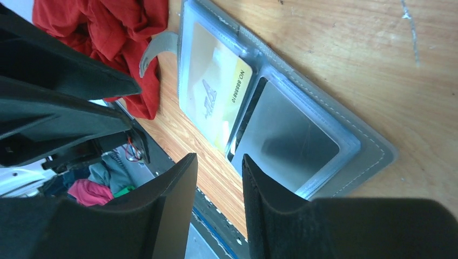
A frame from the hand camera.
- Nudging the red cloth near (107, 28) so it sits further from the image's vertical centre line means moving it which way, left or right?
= left
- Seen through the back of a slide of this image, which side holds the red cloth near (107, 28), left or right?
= right
